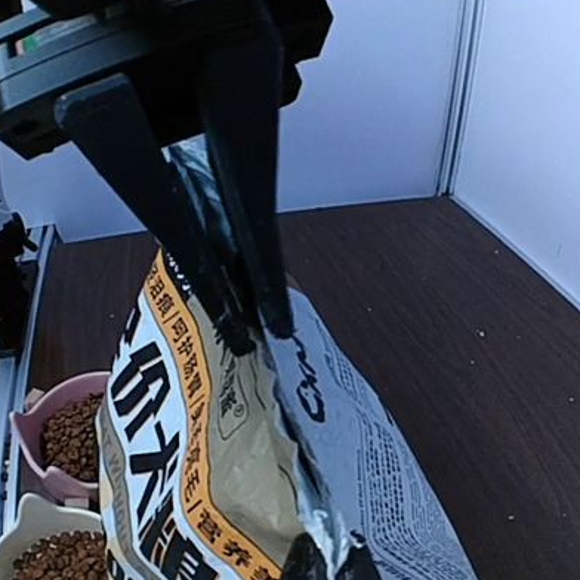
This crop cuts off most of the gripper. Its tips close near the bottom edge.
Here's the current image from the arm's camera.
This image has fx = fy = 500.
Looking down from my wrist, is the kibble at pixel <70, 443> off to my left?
Yes

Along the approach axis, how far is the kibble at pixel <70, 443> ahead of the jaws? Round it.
22 cm

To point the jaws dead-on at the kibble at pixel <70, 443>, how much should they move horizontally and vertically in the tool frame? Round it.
Left: 21 cm; down: 18 cm

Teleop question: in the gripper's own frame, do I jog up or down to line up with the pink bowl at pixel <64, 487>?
Down

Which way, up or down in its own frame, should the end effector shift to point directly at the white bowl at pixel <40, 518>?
Down

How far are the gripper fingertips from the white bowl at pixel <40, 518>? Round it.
32 cm

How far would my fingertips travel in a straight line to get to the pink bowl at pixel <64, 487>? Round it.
32 cm

